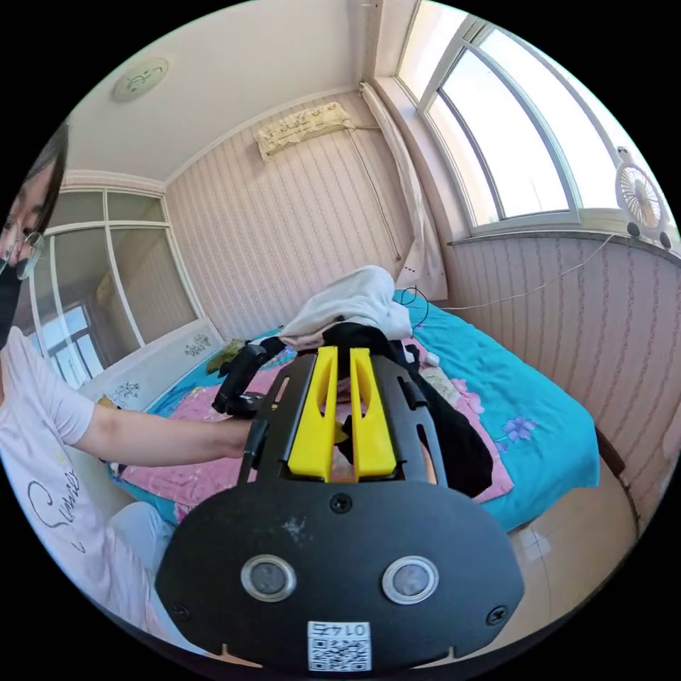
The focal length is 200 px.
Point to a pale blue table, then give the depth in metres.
I can't spot any pale blue table.

